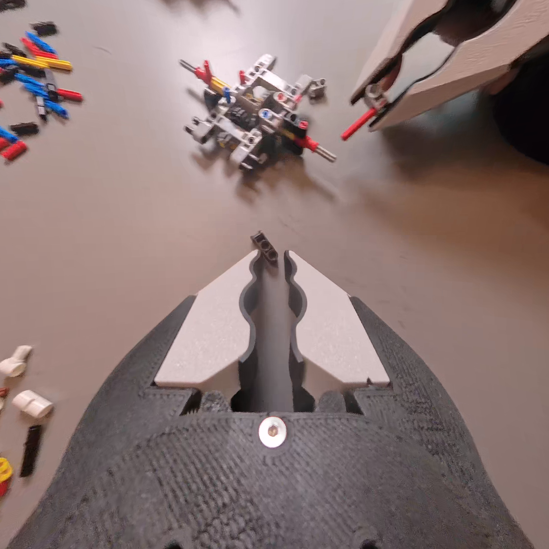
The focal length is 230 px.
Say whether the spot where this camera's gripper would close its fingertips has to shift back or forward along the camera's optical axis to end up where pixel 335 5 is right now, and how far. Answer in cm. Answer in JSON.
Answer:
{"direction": "forward", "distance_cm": 5.1}

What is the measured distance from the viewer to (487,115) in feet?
0.629

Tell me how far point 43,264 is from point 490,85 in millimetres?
295

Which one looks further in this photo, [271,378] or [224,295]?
[271,378]

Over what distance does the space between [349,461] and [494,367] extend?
6.74 inches

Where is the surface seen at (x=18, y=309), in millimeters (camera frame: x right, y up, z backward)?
(-156, -21, -140)

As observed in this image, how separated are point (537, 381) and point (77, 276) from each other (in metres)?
0.309

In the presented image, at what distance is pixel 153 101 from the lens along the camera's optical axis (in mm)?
174

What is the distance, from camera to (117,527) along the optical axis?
0.125 ft

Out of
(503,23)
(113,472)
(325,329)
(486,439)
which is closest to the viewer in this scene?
(113,472)

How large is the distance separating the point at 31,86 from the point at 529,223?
37.8 cm

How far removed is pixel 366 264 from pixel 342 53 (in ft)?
0.600

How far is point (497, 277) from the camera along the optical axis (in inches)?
6.51

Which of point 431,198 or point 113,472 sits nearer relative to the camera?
point 113,472

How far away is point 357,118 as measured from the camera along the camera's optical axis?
7.20 inches

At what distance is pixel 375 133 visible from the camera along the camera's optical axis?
182 mm

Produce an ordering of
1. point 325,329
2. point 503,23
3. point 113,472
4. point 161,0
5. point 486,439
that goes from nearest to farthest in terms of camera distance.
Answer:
1. point 113,472
2. point 325,329
3. point 503,23
4. point 486,439
5. point 161,0

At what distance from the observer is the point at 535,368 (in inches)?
6.09

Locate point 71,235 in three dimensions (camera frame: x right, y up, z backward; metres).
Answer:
(-0.133, 0.025, -0.151)

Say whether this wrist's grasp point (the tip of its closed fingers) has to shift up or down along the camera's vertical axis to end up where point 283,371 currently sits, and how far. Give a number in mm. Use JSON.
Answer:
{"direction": "down", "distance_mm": 75}

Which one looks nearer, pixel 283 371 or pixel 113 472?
pixel 113 472

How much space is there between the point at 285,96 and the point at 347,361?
0.542ft

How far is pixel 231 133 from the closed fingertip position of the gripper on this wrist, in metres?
0.085

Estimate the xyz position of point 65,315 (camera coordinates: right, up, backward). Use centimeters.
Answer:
(-12.8, -2.5, -14.1)

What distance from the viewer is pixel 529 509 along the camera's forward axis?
13.8 cm

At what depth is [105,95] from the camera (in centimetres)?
17.2

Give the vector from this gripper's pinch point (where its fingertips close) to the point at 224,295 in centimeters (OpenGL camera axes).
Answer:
(-2.1, -2.3, 5.7)
